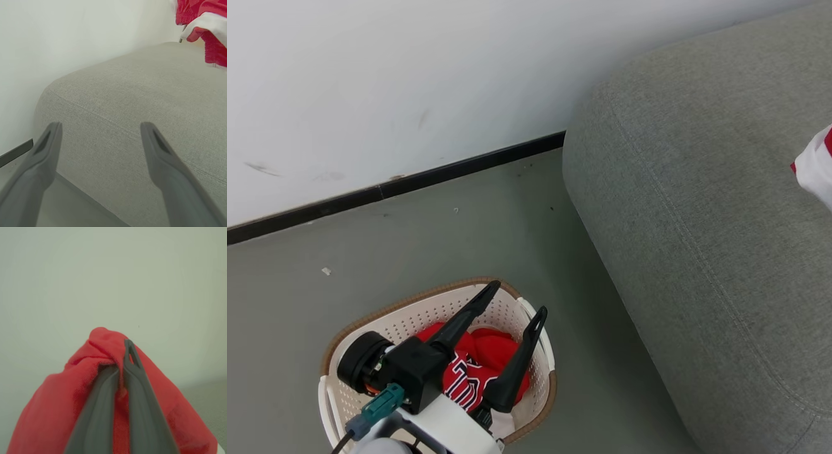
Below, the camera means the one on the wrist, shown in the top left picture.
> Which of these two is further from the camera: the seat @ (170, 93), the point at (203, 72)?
the point at (203, 72)
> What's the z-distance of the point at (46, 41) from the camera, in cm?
55.7 centimeters
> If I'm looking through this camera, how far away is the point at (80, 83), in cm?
47.9 centimeters
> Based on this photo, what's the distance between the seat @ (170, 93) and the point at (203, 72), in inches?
9.4 inches
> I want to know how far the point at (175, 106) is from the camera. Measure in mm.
436 millimeters
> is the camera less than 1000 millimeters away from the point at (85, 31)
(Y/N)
Y
